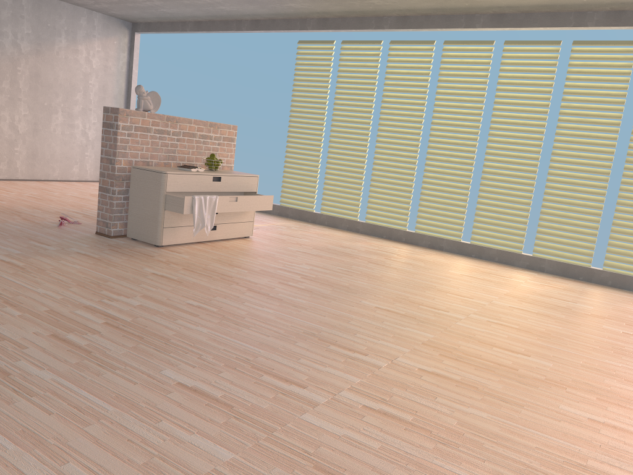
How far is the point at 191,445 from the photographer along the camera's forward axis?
168 centimetres

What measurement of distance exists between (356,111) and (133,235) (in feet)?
10.3

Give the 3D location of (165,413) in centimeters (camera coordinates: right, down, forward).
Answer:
(-51, 59, 185)

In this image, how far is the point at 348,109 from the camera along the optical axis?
21.4 feet

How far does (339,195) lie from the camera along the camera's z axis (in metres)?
6.69

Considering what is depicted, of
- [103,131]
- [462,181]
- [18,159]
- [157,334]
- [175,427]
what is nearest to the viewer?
[175,427]

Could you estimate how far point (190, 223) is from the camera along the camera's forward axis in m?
4.61

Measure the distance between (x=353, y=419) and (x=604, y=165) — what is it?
4236mm

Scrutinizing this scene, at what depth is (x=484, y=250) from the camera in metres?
5.73

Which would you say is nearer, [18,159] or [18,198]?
[18,198]

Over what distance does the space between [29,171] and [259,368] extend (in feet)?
21.7

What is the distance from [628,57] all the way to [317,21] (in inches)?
135

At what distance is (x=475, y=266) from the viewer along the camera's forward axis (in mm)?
5309

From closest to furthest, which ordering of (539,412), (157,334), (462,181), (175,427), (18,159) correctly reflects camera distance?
(175,427) < (539,412) < (157,334) < (462,181) < (18,159)

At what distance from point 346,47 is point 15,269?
4.56m

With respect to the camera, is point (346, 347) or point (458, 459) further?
point (346, 347)

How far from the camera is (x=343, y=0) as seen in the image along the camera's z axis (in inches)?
225

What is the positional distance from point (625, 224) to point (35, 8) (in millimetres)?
7477

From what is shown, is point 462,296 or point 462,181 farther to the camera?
point 462,181

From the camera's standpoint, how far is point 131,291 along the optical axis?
3.15 metres

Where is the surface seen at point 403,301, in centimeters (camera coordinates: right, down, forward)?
(58, 43, 367)

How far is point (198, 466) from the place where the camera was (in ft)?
5.18

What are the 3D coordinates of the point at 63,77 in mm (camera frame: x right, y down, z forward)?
(-3558, -2255, 7705)
